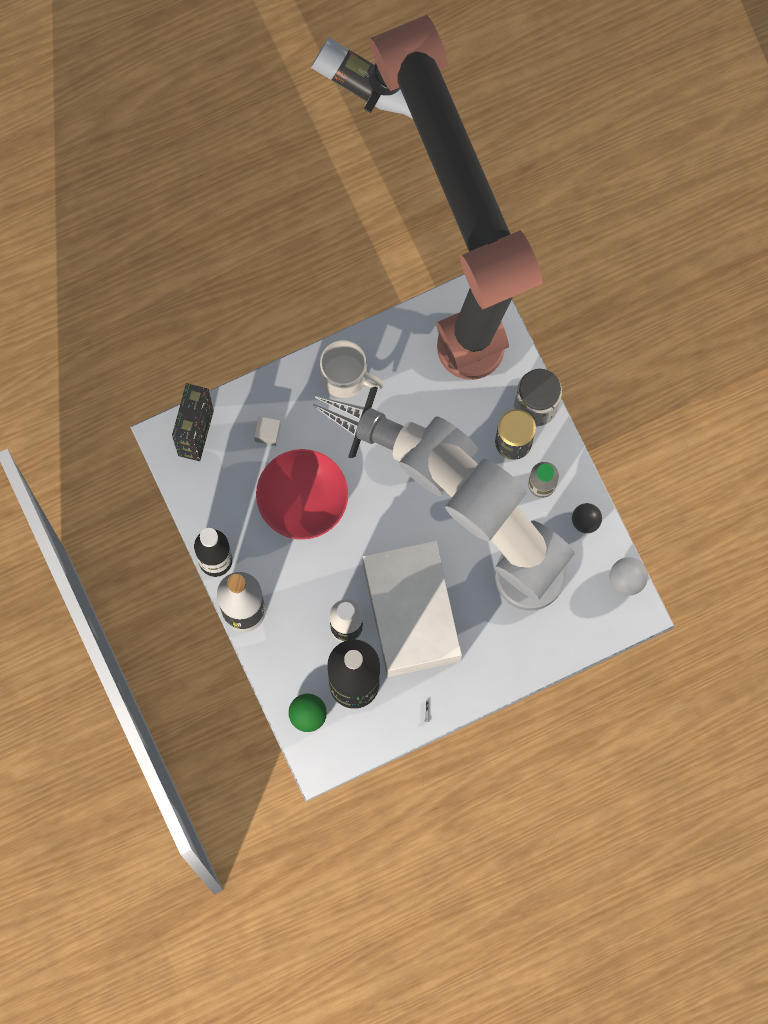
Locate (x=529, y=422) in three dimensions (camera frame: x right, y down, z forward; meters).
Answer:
(0.253, -0.155, 5.143)

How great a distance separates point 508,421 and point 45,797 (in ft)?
4.841

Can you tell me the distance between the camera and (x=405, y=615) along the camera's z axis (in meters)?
5.118

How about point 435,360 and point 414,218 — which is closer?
point 435,360

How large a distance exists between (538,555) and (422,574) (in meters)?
0.241

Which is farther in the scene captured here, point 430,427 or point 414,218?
point 414,218

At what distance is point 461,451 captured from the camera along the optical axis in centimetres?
500.4

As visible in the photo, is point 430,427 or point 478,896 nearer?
point 430,427

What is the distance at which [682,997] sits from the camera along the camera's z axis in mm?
5973

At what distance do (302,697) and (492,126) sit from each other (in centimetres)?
169.6

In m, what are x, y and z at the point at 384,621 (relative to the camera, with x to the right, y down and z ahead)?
(0.001, 0.189, 5.116)

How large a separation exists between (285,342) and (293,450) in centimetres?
104.1

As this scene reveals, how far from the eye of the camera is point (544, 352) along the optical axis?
6.223 metres

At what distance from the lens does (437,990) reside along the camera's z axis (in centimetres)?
597.3

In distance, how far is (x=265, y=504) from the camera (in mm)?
5216

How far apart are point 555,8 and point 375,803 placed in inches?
68.92

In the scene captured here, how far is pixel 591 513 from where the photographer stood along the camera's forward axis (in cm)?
518.4

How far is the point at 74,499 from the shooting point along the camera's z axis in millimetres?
6159

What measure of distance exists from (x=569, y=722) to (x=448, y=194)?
5.663 ft

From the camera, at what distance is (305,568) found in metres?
5.217

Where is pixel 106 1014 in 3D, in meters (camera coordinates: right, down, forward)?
(-0.558, 1.011, 5.961)
